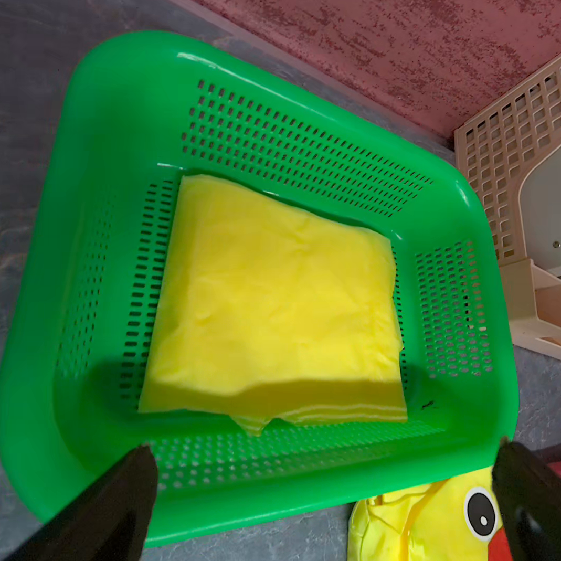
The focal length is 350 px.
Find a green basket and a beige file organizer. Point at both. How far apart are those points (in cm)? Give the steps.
Green basket: pixel (170, 110), depth ≈ 25.9 cm
Beige file organizer: pixel (555, 95), depth ≈ 45.8 cm
Gap across the image ≈ 42.4 cm
Depth gap = 45.8 - 25.9 = 19.9 cm
Distance = √(gap across the image² + depth gap²) = √(42.4² + 19.9²) = 46.8 cm
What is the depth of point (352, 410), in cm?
31.1
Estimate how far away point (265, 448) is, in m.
0.24
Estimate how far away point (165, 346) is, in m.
0.24
